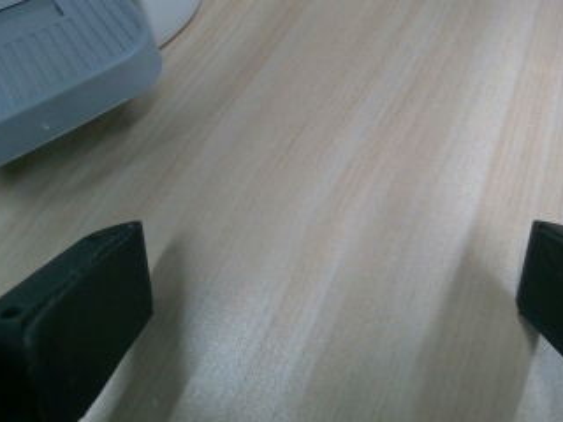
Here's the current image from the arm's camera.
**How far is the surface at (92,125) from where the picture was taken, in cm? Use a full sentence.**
The surface at (92,125) lies at roughly 12.6 centimetres from the camera.

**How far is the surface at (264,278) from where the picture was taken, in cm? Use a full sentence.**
The surface at (264,278) lies at roughly 10.1 centimetres from the camera.

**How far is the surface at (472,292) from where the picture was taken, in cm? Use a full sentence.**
The surface at (472,292) lies at roughly 9.8 centimetres from the camera.

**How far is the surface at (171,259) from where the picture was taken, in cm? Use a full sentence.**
The surface at (171,259) lies at roughly 10.5 centimetres from the camera.

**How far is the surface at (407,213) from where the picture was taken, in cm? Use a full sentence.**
The surface at (407,213) lies at roughly 10.8 centimetres from the camera.

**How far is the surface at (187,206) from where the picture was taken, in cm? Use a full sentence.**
The surface at (187,206) lies at roughly 11.2 centimetres from the camera.

